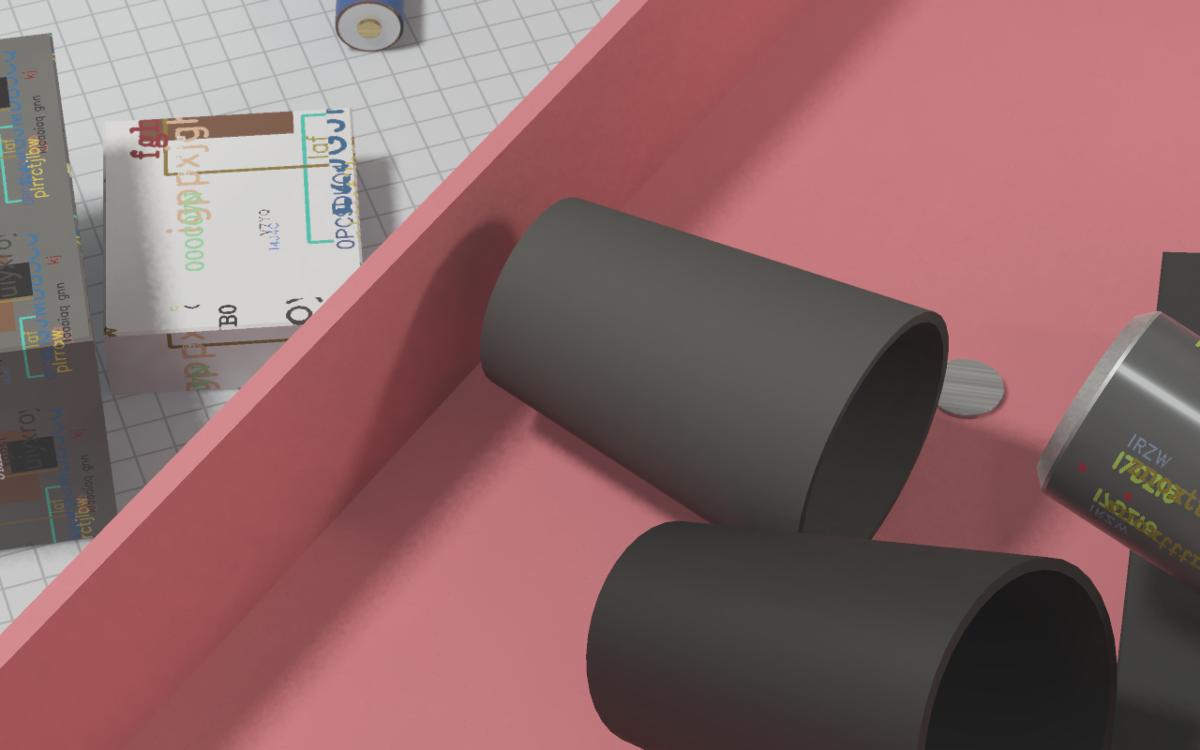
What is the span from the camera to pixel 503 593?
0.988 m

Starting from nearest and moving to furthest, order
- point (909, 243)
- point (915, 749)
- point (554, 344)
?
point (915, 749) → point (554, 344) → point (909, 243)

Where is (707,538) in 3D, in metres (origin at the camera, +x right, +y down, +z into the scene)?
(0.027, 0.041, 0.920)

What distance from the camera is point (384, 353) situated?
38.97 inches

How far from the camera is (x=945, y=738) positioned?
3.036 ft

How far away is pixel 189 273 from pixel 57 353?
0.094 m

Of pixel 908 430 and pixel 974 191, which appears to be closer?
pixel 908 430

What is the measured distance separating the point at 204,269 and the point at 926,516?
213 millimetres

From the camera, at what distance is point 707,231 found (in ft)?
3.550

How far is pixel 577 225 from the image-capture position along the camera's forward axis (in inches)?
38.84

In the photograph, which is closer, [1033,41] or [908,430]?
[908,430]

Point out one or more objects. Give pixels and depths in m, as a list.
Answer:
- box [221,241]: 1.047 m
- coin [970,389]: 1.037 m

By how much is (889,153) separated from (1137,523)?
24.1cm

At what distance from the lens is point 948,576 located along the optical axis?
2.836ft

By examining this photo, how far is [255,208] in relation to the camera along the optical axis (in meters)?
1.056

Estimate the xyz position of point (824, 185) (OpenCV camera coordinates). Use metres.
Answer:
(0.066, -0.056, 1.096)

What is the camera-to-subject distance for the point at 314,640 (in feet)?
3.206

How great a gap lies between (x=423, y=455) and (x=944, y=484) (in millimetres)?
144
